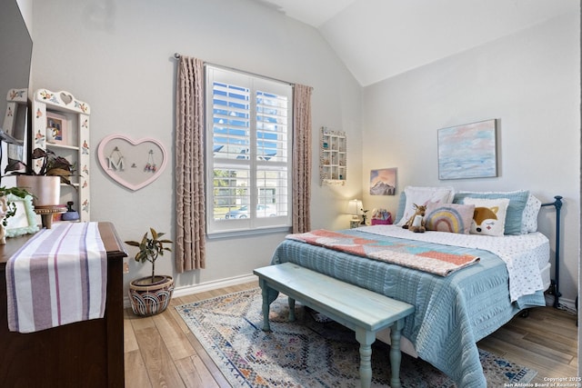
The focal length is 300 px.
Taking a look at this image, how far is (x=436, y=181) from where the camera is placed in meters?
3.73

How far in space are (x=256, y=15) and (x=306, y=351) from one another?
3512 mm

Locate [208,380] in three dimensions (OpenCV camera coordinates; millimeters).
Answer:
(-472, 1070, 1725)

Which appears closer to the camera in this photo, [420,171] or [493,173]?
[493,173]

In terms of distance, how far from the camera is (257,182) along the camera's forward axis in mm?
3521

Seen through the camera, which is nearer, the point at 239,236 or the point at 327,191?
the point at 239,236

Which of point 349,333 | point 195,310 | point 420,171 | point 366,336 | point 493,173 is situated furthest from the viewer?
point 420,171

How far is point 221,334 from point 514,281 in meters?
2.07

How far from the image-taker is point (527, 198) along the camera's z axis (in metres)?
2.76

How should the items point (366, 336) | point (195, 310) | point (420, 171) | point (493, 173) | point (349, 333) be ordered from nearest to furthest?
point (366, 336)
point (349, 333)
point (195, 310)
point (493, 173)
point (420, 171)

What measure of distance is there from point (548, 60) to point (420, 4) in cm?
136

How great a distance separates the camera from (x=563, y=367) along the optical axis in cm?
181

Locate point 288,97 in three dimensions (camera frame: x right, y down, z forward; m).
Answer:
(-0.03, -1.21, 3.76)

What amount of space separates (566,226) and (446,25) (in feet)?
7.76

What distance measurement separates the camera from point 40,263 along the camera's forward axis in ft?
2.66

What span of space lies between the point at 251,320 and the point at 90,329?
1649 millimetres

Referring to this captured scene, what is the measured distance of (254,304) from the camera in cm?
280

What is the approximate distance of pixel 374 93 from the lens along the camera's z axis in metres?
4.46

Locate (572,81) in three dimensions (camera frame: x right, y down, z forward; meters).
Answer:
(2.51, -1.00, 2.68)

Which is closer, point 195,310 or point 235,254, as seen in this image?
point 195,310

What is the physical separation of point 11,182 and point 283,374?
181cm

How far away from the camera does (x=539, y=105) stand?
2.88 m

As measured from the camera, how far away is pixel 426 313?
157 cm
